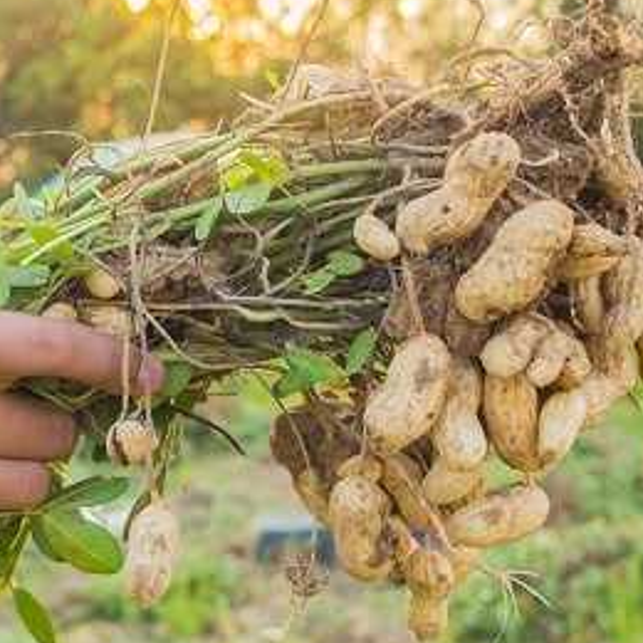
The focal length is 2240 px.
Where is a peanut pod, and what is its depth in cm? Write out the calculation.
Location: (515, 263)
Edge pixels: (468, 317), (565, 204)
Apparent size = √((565 - 468)² + (317 - 204)²) = 149 px
Real size ≈ 3.9 cm
Distance from the camera = focal length × real size / apparent size = 2240 × 3.9 / 149 = 58.6 cm
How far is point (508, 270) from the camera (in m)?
0.58
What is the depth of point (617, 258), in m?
0.60
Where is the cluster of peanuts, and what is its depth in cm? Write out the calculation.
Location: (485, 382)
Edge pixels: (382, 579), (574, 213)
Apparent size = √((574 - 382)² + (579 - 213)²) = 413 px
Real size ≈ 11.1 cm
Distance from the camera = focal length × real size / apparent size = 2240 × 11.1 / 413 = 60.2 cm
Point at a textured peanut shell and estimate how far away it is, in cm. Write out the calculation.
Location: (458, 194)
Edge pixels: (406, 248), (513, 139)
Apparent size = √((513 - 406)² + (248 - 139)²) = 153 px
Real size ≈ 4.0 cm
Distance from the camera = focal length × real size / apparent size = 2240 × 4.0 / 153 = 58.6 cm
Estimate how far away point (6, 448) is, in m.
0.62
